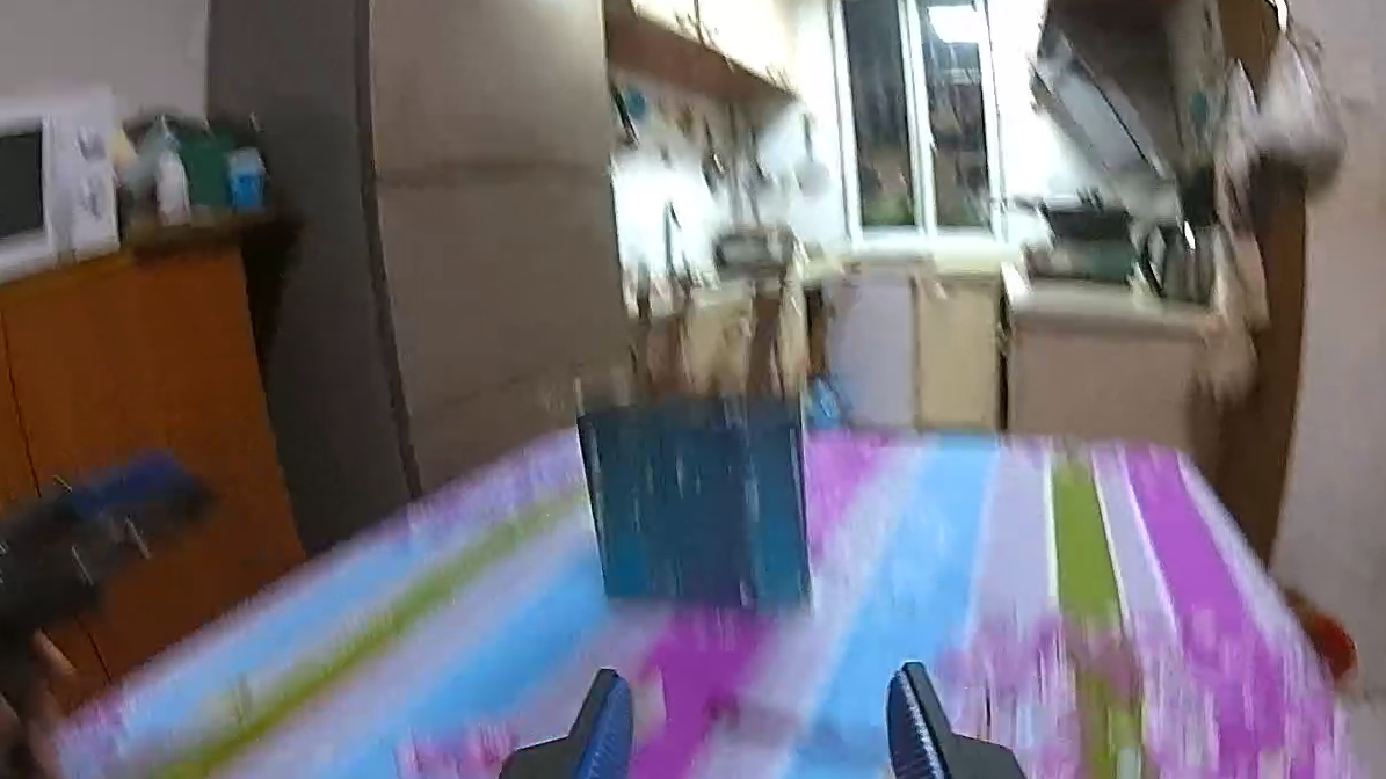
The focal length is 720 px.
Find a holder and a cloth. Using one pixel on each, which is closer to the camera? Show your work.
Holder: pixel (698, 512), depth ≈ 43.8 cm
Cloth: pixel (1166, 750), depth ≈ 28.6 cm
Depths: 28.6 < 43.8
Answer: cloth
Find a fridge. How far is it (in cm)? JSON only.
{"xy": [435, 147], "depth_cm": 86.6}
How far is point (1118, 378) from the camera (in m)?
1.441
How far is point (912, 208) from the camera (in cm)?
330.5
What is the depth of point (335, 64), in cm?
76.1
